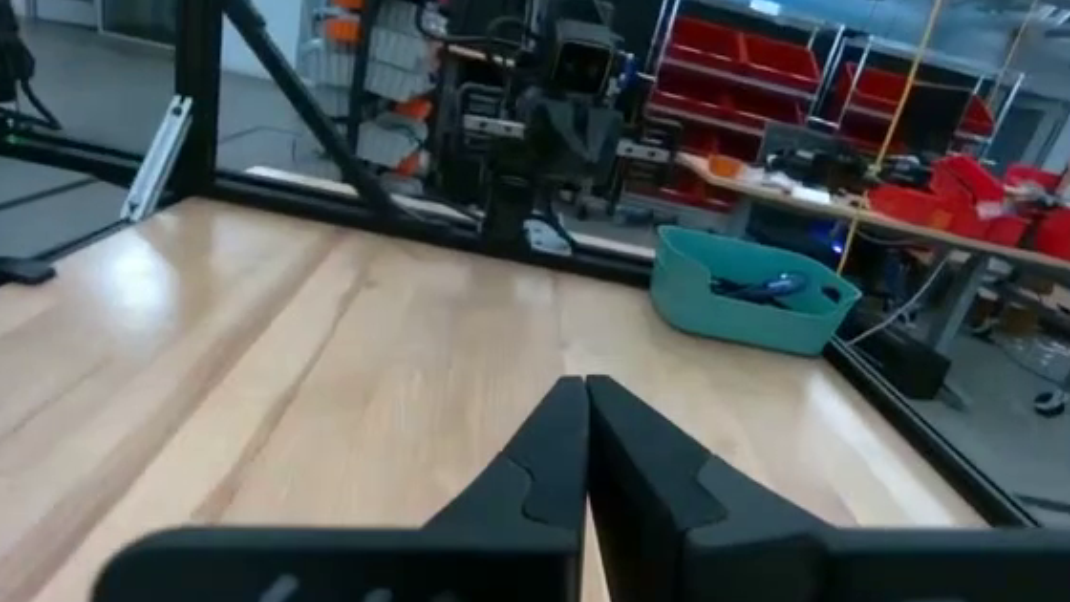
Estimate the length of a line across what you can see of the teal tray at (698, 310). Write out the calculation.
Physical size ≈ 19.3 cm
Edge pixels: (655, 273), (845, 315)
Size in the image = √((845 − 655)² + (315 − 273)²) = 195 px
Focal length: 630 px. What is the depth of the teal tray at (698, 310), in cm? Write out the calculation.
Distance from the camera = focal length × physical size ÷ size in the image = 630 × 19.3 ÷ 195 = 62.4 cm
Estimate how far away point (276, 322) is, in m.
0.48
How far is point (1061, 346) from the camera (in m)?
3.30
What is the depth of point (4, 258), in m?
0.46
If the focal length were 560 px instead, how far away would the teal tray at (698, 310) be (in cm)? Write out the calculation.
Distance from the camera = focal length × physical size ÷ size in the image = 560 × 19.3 ÷ 195 = 55.4 cm
